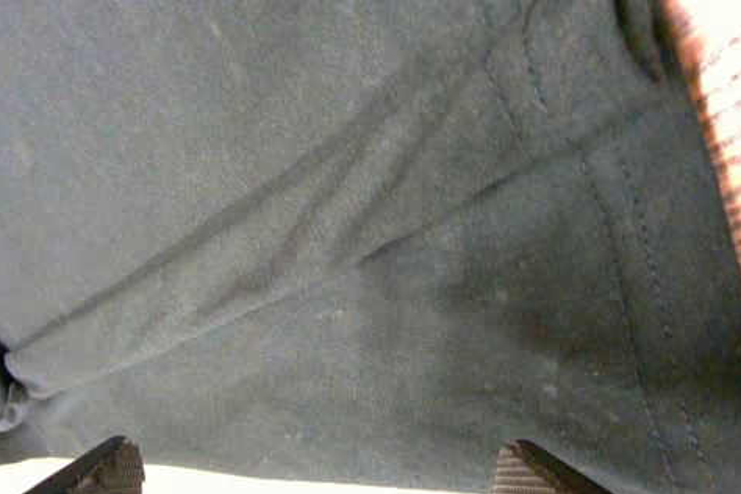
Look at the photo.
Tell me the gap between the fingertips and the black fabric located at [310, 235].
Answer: 76mm
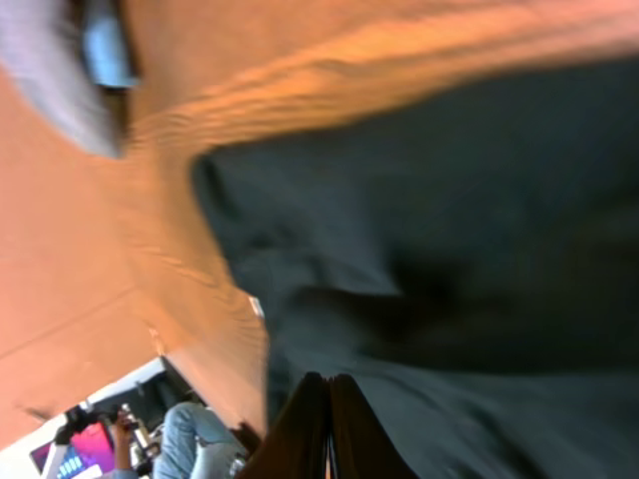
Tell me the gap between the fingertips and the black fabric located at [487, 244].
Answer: 88mm
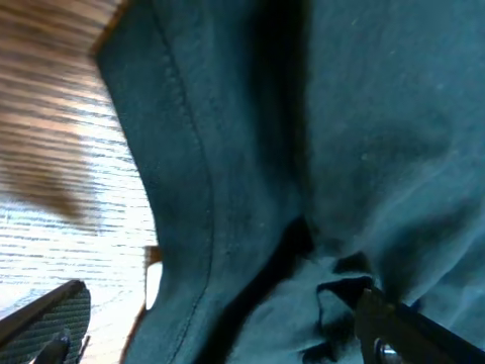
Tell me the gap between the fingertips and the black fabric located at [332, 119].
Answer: 64mm
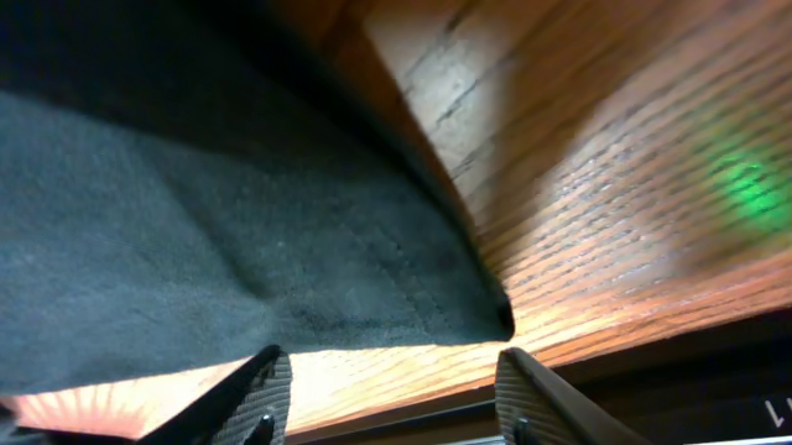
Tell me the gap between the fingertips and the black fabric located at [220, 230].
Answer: 50mm
